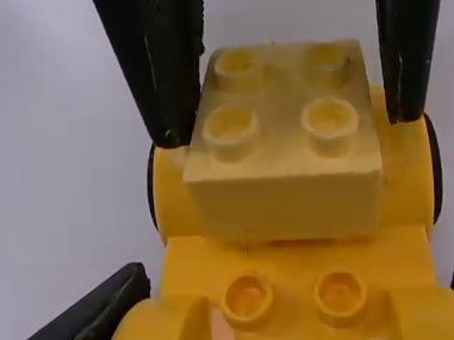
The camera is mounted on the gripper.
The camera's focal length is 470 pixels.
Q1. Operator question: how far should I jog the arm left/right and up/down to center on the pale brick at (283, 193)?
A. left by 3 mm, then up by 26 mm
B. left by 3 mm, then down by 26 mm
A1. A

